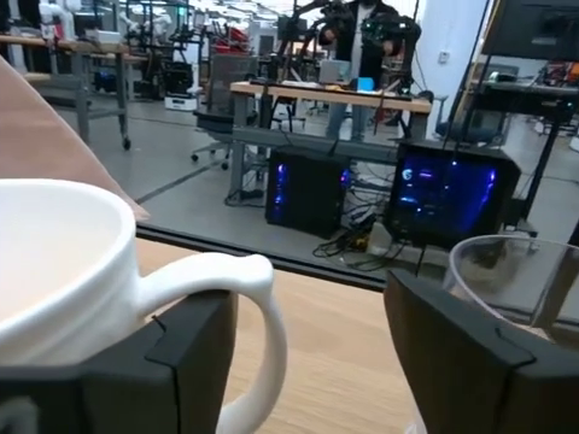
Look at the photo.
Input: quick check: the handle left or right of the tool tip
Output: Left, judging by the image.
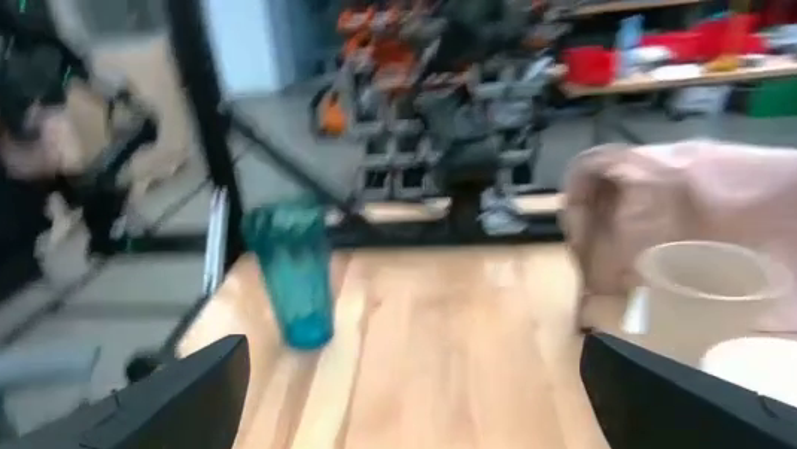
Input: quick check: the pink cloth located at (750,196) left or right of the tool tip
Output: Right, judging by the image.
